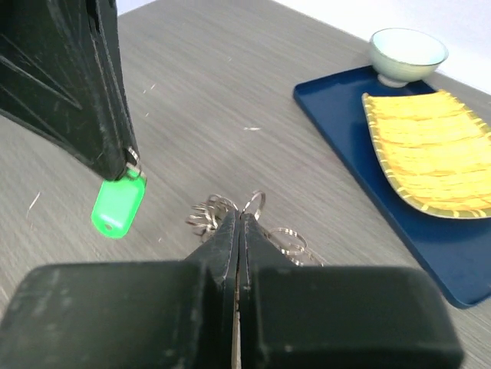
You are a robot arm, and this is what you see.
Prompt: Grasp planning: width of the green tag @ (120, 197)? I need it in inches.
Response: 0.9 inches.

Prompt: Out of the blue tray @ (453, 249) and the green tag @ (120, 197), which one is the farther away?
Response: The blue tray.

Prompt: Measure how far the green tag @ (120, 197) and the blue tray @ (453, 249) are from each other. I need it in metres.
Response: 0.349 metres.

